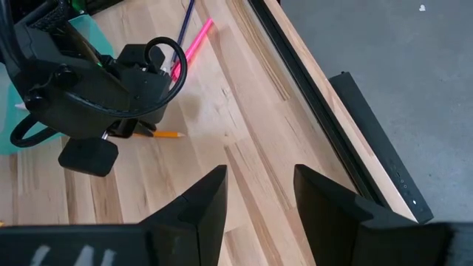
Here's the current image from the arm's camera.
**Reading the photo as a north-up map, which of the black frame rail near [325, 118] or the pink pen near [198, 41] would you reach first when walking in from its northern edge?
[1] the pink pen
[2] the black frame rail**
1

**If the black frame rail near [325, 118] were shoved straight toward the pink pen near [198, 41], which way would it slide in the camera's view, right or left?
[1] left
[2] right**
1

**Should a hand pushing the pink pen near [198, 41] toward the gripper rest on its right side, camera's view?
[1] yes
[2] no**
2

